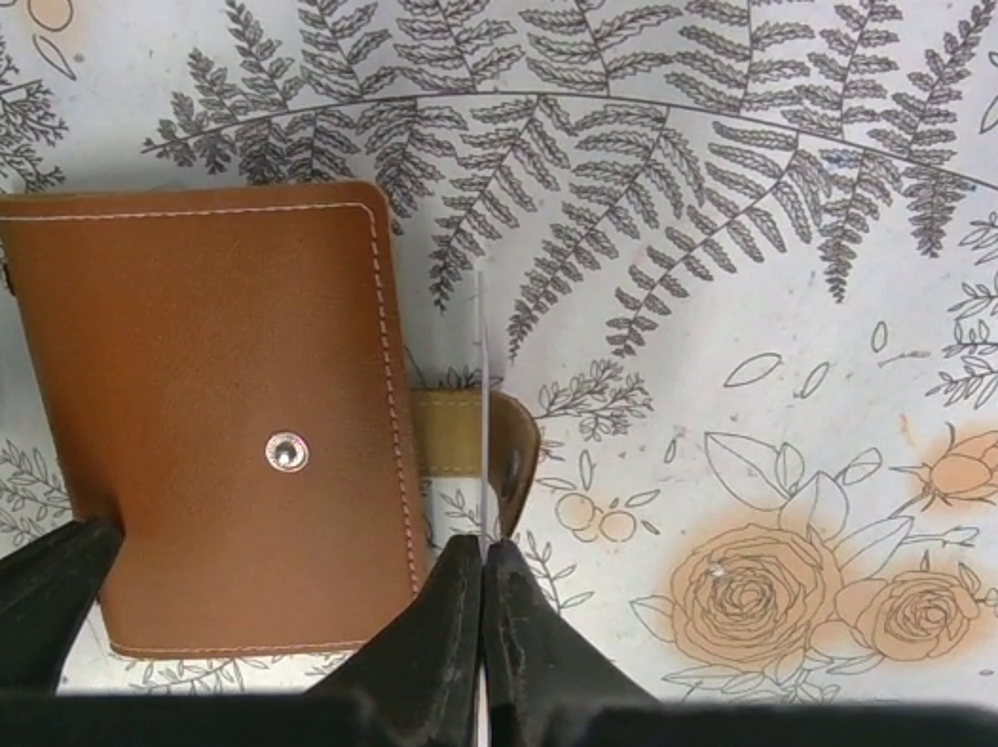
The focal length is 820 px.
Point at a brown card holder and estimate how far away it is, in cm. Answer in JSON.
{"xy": [205, 294], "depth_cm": 15.4}
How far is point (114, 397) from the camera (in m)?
0.164
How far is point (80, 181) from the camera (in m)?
0.163
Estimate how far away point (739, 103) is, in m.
0.152
